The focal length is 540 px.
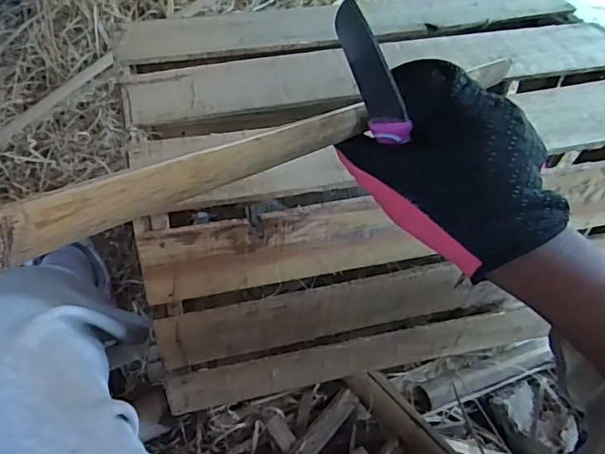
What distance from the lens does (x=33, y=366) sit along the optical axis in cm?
30.2

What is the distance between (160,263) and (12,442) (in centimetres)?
20.2

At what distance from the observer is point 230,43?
2.037 feet

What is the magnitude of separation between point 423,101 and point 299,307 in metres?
0.310

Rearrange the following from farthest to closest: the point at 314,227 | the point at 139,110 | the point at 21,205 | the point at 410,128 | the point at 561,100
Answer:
the point at 561,100 > the point at 139,110 > the point at 314,227 > the point at 410,128 > the point at 21,205

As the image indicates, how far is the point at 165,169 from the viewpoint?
7.99 inches

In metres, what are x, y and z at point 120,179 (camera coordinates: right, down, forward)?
(-0.065, -0.017, 0.187)

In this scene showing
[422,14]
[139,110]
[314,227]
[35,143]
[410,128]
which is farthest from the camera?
[35,143]

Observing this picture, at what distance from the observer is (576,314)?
1.046 ft

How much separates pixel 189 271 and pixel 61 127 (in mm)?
608

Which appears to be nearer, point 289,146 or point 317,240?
point 289,146

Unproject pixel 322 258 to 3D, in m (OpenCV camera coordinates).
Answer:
(0.018, 0.030, 0.511)

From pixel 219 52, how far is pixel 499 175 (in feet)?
1.332

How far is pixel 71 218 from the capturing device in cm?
17.8

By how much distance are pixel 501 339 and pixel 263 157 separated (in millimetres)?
610

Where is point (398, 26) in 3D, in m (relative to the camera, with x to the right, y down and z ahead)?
(0.117, -0.249, 0.676)

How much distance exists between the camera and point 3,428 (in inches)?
10.52

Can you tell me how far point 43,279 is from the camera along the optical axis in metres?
0.504

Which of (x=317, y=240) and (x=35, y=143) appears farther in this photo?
(x=35, y=143)

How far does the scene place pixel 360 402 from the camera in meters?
0.719

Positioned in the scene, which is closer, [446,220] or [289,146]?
[289,146]

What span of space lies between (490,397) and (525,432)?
5.7 cm

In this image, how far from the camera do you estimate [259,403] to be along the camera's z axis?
73.5cm
